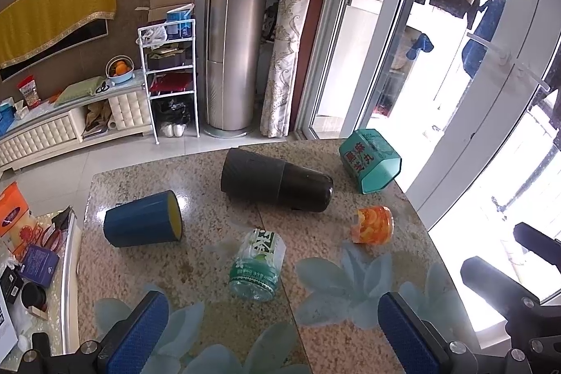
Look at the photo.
**Question:** The big black tumbler at 251,175: how wide?
**Answer:** about 2.7 inches

**Question:** For this photo, is the teal tin at 369,159 or the blue cup at 153,218 closer to the camera?
**Answer:** the blue cup

**Question:** What is the length of the big black tumbler at 251,175 at its widest or tallest, whichever is longer?
**Answer:** about 6.9 inches

